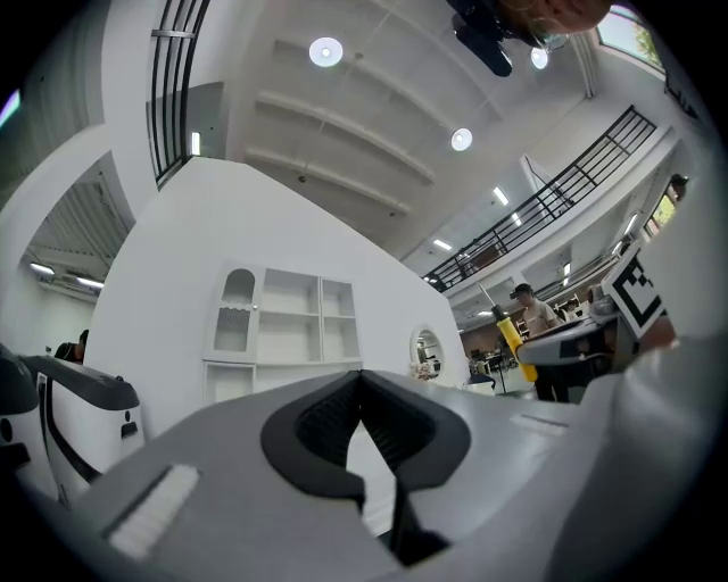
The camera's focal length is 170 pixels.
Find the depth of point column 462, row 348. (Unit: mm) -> 2289 mm
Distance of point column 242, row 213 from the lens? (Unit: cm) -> 145.9 cm
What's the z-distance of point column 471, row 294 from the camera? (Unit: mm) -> 4171 mm
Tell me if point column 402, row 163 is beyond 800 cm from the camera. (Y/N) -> N
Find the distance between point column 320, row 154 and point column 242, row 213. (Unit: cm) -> 393.9 cm
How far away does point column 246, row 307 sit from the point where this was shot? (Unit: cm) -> 91.6 cm
